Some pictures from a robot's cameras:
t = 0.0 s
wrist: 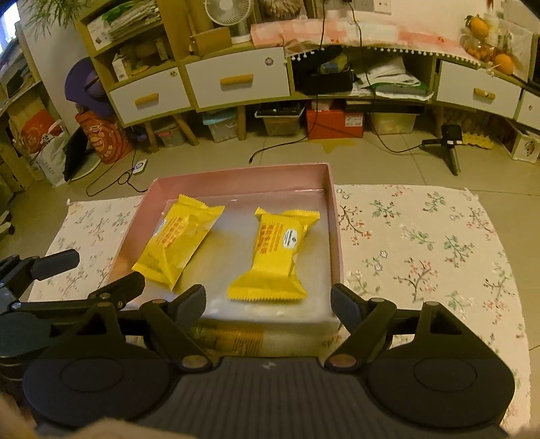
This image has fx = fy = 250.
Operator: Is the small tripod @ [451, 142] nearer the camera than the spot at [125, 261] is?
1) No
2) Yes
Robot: 1)
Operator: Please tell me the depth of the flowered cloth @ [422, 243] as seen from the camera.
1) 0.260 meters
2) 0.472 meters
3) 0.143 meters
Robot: 1)
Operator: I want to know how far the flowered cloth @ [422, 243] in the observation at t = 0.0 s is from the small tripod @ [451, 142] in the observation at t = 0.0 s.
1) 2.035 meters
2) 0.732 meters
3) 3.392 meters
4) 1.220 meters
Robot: 2)
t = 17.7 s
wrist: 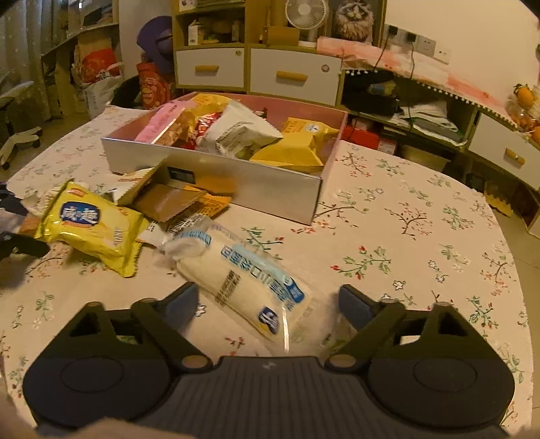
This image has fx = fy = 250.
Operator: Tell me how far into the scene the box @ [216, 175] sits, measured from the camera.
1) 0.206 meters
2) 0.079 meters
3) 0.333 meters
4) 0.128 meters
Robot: 1)
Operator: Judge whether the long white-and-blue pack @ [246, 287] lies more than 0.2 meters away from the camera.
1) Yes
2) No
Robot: 2)
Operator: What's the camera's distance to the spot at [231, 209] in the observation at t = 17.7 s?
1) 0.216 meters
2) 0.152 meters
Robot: 1)
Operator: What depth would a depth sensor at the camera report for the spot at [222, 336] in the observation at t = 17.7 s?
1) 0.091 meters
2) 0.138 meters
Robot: 2)
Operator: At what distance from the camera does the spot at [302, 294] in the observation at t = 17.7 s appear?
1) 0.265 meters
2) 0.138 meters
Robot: 2)
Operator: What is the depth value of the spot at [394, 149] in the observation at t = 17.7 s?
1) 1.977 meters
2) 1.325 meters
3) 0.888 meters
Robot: 3)
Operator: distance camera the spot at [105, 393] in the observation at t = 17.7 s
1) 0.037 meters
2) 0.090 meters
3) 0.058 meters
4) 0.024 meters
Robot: 1)
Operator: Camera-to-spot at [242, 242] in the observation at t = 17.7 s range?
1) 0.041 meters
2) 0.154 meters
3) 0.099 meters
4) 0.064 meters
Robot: 2)
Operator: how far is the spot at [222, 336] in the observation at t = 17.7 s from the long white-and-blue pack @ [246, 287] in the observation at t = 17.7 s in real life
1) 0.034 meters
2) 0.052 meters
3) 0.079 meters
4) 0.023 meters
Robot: 1)
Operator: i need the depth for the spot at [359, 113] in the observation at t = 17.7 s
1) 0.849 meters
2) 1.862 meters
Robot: 1)
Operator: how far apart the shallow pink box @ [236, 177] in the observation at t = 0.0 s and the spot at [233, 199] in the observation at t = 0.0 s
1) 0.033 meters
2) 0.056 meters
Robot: 1)
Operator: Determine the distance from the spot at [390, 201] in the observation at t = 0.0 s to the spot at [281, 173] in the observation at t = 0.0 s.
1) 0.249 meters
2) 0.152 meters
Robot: 2)
